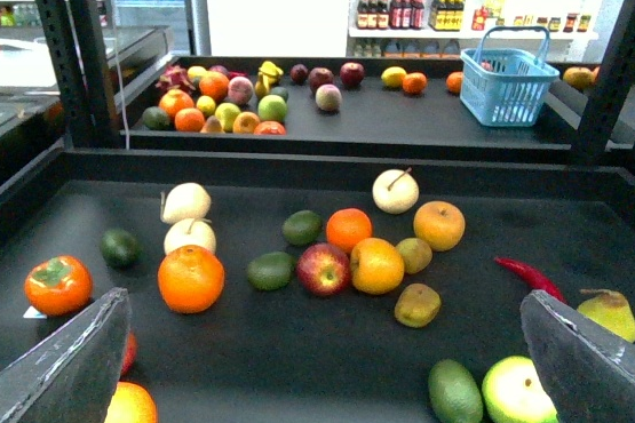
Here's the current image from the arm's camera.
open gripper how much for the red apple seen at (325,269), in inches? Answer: around 3.2in
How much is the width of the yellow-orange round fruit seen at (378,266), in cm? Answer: around 8.3cm
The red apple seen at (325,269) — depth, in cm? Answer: around 68.9cm
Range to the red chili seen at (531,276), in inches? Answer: around 29.0in
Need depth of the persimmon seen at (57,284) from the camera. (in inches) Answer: around 25.4in
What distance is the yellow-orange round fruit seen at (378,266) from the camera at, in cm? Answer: around 69.2cm
